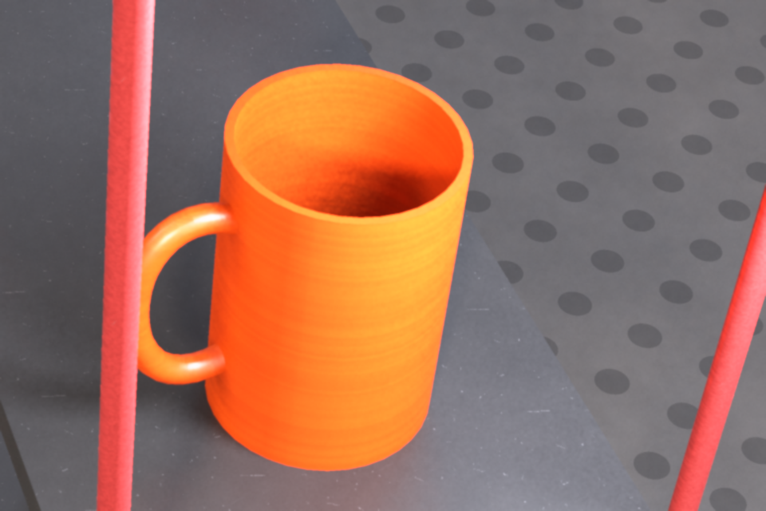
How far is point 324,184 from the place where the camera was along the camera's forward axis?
0.75 metres

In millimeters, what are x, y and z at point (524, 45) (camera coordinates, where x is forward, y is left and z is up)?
(1423, -92, 137)

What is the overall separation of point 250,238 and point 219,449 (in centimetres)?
9.2

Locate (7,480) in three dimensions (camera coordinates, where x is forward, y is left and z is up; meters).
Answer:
(1.081, 0.186, -0.111)

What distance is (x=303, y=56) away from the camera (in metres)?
0.91

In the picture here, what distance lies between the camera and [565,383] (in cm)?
78.3

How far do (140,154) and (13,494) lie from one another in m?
0.59

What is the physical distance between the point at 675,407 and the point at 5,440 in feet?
1.73

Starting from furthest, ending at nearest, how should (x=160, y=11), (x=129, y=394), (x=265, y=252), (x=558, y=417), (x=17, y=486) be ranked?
1. (x=17, y=486)
2. (x=160, y=11)
3. (x=558, y=417)
4. (x=265, y=252)
5. (x=129, y=394)

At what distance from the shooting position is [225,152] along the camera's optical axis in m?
0.69

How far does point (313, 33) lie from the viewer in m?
0.92

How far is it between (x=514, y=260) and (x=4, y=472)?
33.8 cm

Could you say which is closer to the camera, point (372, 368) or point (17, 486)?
point (372, 368)

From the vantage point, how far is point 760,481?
45.60 inches

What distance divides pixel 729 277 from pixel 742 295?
2.080 ft

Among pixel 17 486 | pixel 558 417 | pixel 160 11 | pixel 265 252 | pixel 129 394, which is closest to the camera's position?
pixel 129 394

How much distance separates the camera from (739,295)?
2.136 ft

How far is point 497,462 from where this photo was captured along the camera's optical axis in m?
0.75

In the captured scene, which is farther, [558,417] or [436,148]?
[558,417]

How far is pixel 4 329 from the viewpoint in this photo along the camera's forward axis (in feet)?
2.54

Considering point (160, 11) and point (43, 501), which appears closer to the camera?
point (43, 501)

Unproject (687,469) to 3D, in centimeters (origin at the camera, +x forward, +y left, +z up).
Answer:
(70.3, -9.8, -6.9)
